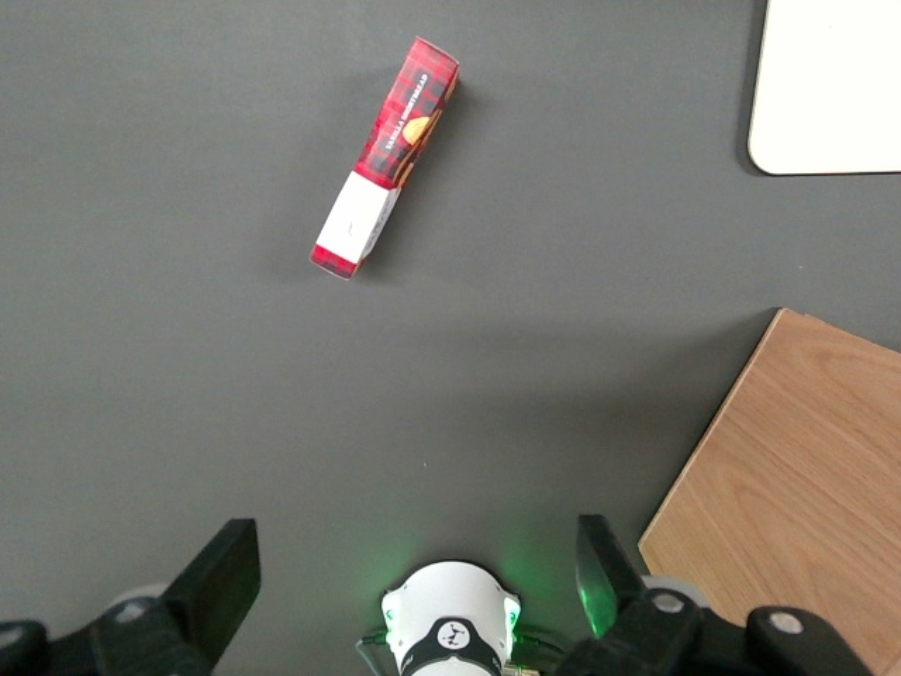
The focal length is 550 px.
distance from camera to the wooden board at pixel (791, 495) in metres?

0.502 meters

